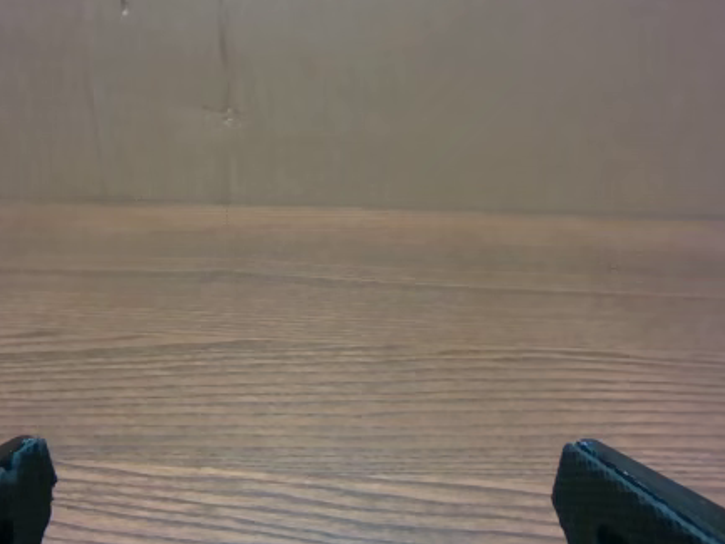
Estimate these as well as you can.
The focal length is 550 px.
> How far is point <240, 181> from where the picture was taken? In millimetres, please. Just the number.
610
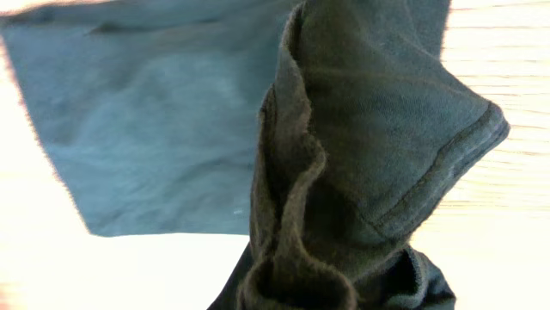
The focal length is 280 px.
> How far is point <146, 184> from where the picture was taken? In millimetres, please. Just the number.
229
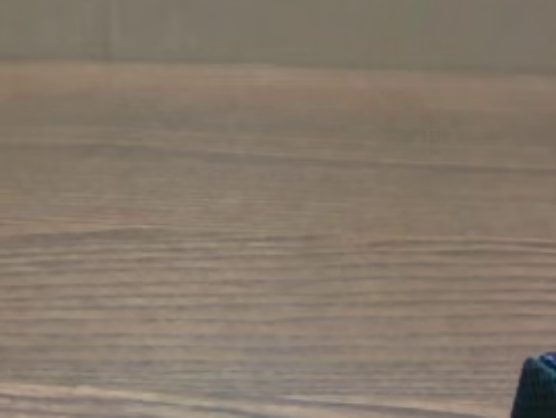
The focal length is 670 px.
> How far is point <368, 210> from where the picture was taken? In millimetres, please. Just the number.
439
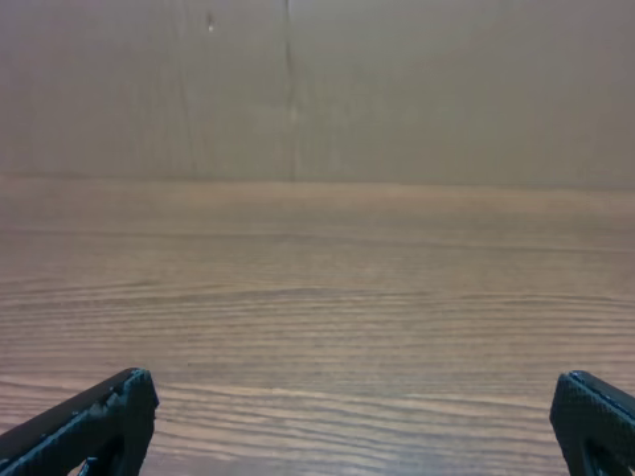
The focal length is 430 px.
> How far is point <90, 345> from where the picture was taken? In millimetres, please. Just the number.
358
